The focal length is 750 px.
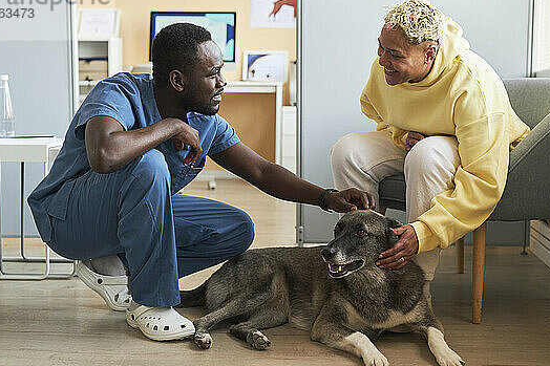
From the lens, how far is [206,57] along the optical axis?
216 cm

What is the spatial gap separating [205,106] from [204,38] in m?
0.20

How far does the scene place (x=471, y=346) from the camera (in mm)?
2128

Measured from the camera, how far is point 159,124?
2.08 m

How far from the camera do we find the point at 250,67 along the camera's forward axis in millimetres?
6740

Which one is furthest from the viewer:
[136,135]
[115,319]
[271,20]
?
[271,20]

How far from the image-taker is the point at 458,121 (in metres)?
2.29

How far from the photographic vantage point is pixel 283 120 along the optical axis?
639 centimetres

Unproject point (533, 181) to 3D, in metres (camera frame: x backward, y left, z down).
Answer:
(-2.37, -0.82, 0.00)

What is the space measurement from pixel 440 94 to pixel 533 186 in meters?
0.41

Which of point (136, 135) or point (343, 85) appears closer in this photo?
point (136, 135)

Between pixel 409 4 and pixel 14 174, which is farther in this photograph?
pixel 14 174

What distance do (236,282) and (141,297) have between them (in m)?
0.29

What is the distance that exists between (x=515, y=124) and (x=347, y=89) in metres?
0.88

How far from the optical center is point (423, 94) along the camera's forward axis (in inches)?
95.0

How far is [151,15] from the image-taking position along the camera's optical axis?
263 inches

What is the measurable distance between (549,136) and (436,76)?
41 cm

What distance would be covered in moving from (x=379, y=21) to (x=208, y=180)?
3.55m

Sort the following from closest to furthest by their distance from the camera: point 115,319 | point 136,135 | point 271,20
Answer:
point 136,135 → point 115,319 → point 271,20

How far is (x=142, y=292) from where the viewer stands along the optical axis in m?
2.13

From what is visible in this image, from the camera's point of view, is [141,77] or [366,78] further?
[366,78]

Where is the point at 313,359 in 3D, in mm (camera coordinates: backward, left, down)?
(-2019, -103, 474)

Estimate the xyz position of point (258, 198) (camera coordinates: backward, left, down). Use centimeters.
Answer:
(-545, 12, 11)
